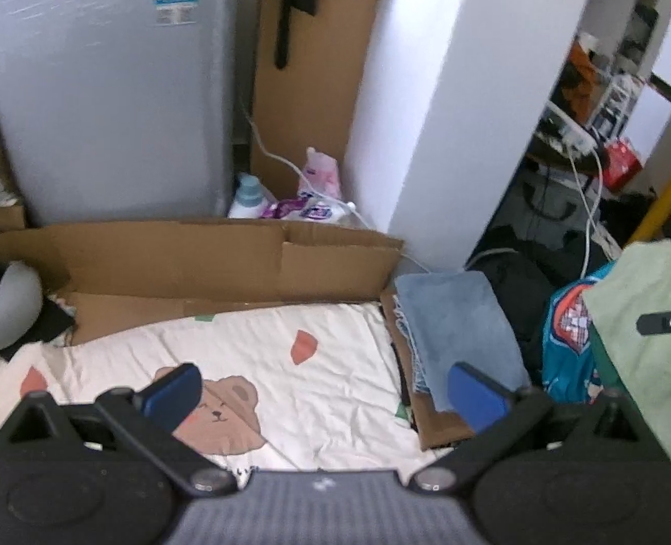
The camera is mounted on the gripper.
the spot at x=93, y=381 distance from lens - 53.4 cm
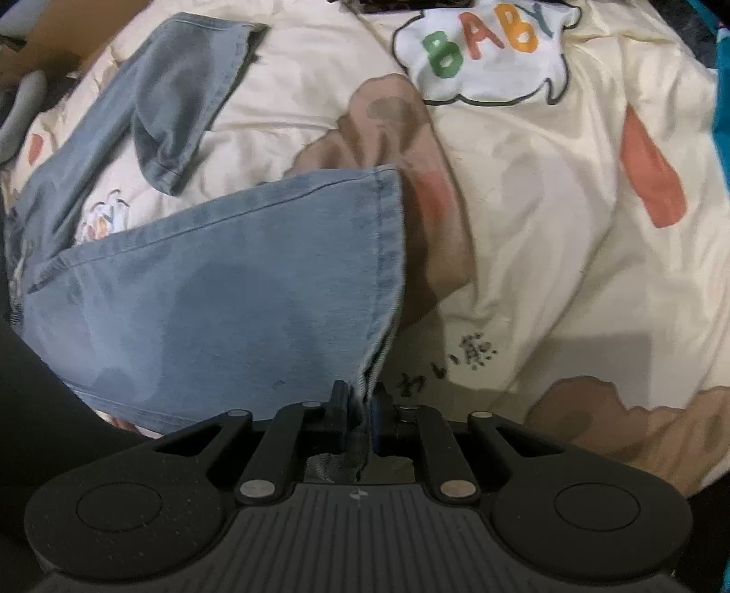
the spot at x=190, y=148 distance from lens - 26.9 cm
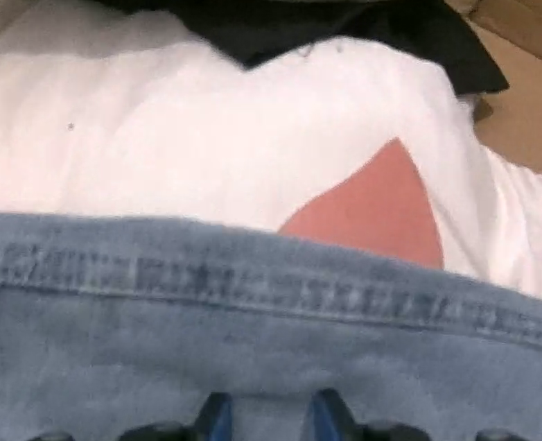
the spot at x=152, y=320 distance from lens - 12.3 cm
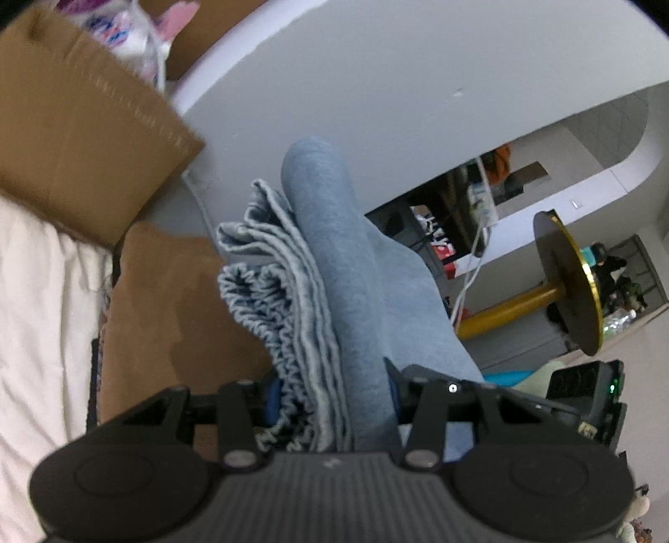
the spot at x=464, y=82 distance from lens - 21.8 cm
